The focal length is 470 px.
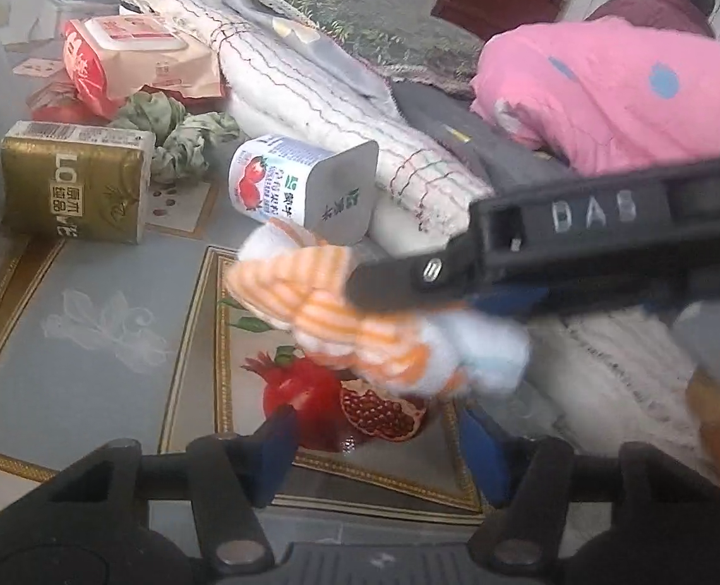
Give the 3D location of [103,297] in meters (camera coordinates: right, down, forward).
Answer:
(-0.114, 0.002, 0.186)

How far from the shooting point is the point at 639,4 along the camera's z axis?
1085 millimetres

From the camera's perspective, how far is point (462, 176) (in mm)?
278

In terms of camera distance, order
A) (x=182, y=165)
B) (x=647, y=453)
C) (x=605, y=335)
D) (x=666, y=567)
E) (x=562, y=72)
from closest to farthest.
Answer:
1. (x=666, y=567)
2. (x=647, y=453)
3. (x=605, y=335)
4. (x=182, y=165)
5. (x=562, y=72)

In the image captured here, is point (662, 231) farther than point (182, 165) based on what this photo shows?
No

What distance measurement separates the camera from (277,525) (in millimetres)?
138

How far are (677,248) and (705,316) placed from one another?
0.06m

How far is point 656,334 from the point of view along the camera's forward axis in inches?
9.01

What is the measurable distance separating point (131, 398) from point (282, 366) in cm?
6.4

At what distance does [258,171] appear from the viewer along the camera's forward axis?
23.2 centimetres

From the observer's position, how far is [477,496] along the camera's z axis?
177 mm

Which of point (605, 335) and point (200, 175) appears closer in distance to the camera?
point (605, 335)

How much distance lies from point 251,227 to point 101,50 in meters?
0.21

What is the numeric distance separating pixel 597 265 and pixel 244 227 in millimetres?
200

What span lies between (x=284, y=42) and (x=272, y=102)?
0.13m

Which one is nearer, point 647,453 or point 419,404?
point 647,453

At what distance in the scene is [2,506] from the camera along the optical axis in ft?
0.34

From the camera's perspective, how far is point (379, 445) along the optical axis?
0.579 feet

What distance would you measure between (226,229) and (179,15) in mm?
281

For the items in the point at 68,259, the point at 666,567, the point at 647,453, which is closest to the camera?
the point at 666,567

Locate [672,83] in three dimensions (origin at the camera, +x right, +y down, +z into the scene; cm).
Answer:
(45.8, -31.5, 53.0)

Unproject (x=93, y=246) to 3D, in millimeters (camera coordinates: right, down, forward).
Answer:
(-132, -23, 205)

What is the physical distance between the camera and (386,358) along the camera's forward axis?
155mm
